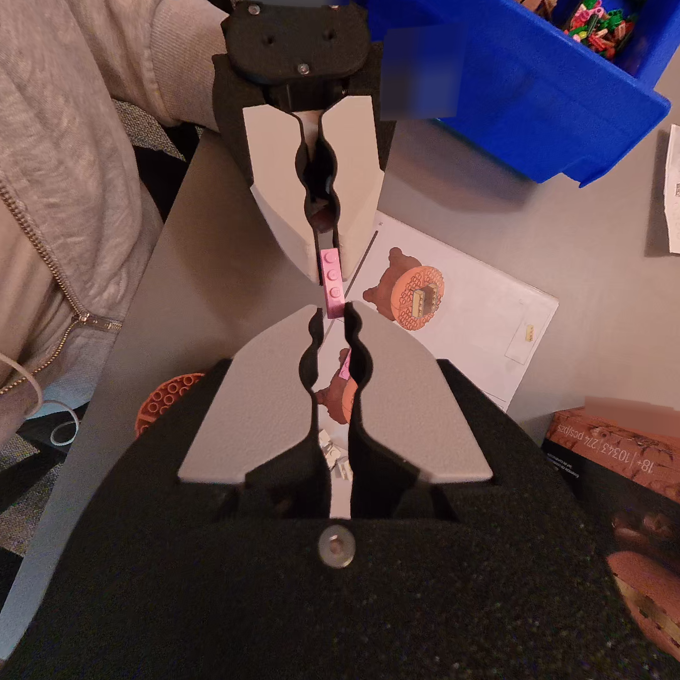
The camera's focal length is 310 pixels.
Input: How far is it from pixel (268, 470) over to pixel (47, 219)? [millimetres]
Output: Approx. 213 mm
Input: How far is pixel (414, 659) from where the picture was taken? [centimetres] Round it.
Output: Approx. 4 cm
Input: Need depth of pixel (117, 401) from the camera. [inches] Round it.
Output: Approx. 10 in
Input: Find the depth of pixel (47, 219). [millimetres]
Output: Approx. 177 mm
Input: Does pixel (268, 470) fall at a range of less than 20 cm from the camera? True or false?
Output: True
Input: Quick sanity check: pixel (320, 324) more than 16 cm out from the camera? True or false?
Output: False
